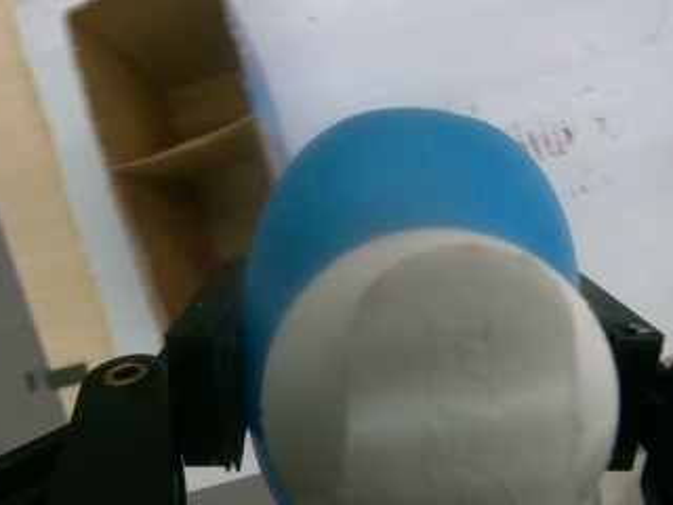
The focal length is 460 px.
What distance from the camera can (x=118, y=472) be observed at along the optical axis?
0.178ft

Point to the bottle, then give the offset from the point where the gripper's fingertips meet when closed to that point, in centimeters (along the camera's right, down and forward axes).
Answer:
(415,316), offset (-0.2, 0.0, -5.7)

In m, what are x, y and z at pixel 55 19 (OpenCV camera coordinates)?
(-0.275, -0.228, 0.449)

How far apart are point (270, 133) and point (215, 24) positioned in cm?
10.2

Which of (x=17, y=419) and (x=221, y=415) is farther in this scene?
(x=17, y=419)

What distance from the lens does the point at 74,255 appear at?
1.550 ft

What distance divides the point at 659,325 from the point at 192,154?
0.457m

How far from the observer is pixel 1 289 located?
1.167m

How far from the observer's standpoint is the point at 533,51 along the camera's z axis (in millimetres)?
428

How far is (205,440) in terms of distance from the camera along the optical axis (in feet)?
0.249

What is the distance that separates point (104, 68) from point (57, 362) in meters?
0.323

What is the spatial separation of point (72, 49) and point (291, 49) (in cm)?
20.5

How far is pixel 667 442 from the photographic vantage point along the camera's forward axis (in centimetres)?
6.6

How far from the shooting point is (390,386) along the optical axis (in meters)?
0.055

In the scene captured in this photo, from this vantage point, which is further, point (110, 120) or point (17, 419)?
point (17, 419)

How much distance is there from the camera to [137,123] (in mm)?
347

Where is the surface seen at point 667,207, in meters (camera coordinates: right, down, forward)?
(0.322, -0.044, 0.434)

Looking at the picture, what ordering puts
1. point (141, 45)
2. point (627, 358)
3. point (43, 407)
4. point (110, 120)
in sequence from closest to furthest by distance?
1. point (627, 358)
2. point (110, 120)
3. point (141, 45)
4. point (43, 407)
